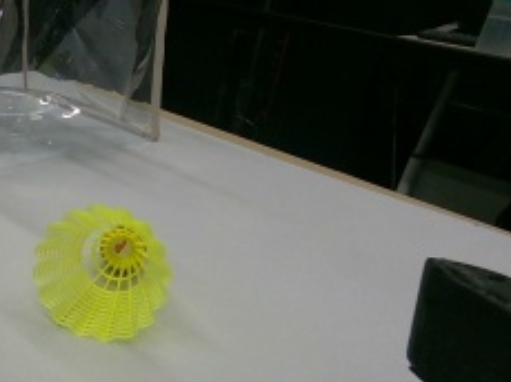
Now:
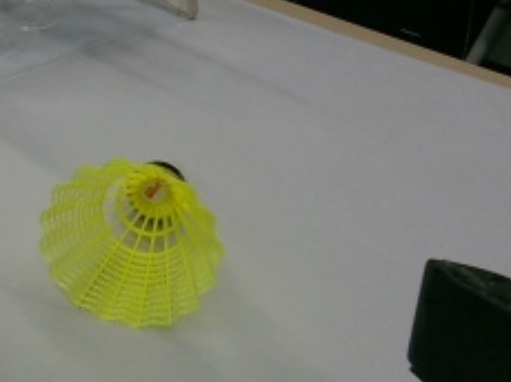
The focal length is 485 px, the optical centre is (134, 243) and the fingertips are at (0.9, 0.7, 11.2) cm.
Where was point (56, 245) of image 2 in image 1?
[45, 274]
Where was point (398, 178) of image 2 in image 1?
[318, 254]
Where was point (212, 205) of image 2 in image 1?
[166, 258]
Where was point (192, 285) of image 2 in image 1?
[149, 309]
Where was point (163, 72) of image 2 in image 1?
[130, 174]
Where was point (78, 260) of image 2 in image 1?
[61, 290]
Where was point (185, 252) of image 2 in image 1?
[144, 287]
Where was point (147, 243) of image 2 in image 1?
[114, 285]
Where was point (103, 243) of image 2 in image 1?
[80, 280]
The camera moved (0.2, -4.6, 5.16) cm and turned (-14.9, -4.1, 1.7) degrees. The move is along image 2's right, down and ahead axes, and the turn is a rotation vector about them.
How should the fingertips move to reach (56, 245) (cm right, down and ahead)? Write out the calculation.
Match in image 1: (45, 274)
Lens distortion: small
Corrected for the turn = (45, 274) rotated by (14.9, 4.1, -1.7) degrees = (79, 149)
Disparity in y = 149 - 245 = -96 px
Pixels from centre = 149 - 243 = -94 px
Depth = (focal length * move down - pixels from centre * move ahead) / disparity = (485 * (-4.6) - (-94) * 5.16) / (-96) = (-2231 - (-485.04)) / (-96) = -1745.96 / (-96) = 18.2 cm
Right of the camera = (x - centre x) * depth / focal length = (56 - 134) * 18.2 / 485 = -2.9 cm
Down from the camera = (y - centre y) * depth / focal length = (245 - 243) * 18.2 / 485 = 0.1 cm
Offset = (right, down, depth) - fingertips = (-2.9, 0.1, 18.2) - (0.9, 0.7, 11.2) = (-3.8, -0.6, 7.0) cm
Between the fingers? no
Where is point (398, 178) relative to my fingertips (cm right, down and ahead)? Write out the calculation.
Match in image 1: (318, 254)
Lens distortion: small
Corrected for the turn = (318, 254) rotated by (14.9, 4.1, -1.7) degrees = (364, 117)
Disparity in y = 117 - 178 = -61 px
Pixels from centre = 117 - 243 = -126 px
Depth = (focal length * move down - pixels from centre * move ahead) / disparity = (485 * (-4.6) - (-126) * 5.16) / (-61) = (-2231 - (-650.16)) / (-61) = -1580.84 / (-61) = 25.9 cm
Right of the camera = (x - centre x) * depth / focal length = (398 - 134) * 25.9 / 485 = 14.1 cm
Down from the camera = (y - centre y) * depth / focal length = (178 - 243) * 25.9 / 485 = -3.5 cm
Offset = (right, down, depth) - fingertips = (14.1, -3.5, 25.9) - (0.9, 0.7, 11.2) = (13.2, -4.2, 14.7) cm
Between the fingers? no
